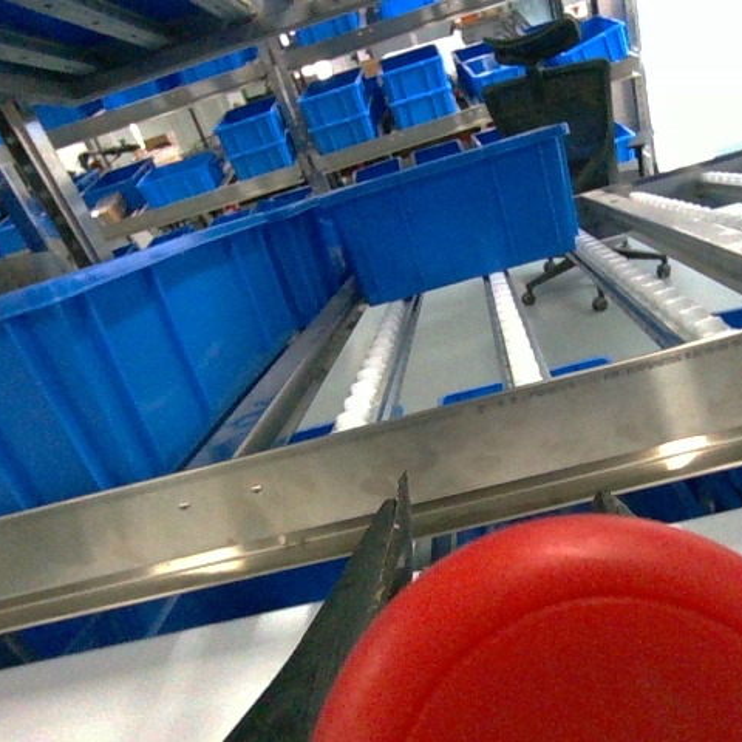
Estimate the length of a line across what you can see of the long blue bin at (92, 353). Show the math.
Actual span ≈ 14.5 cm
Opposite edges: (67, 276), (134, 480)
Span in the image = sqrt((134 - 67)^2 + (480 - 276)^2) = 215 px
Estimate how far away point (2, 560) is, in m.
0.452
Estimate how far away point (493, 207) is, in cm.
85.4
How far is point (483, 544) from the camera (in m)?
0.067
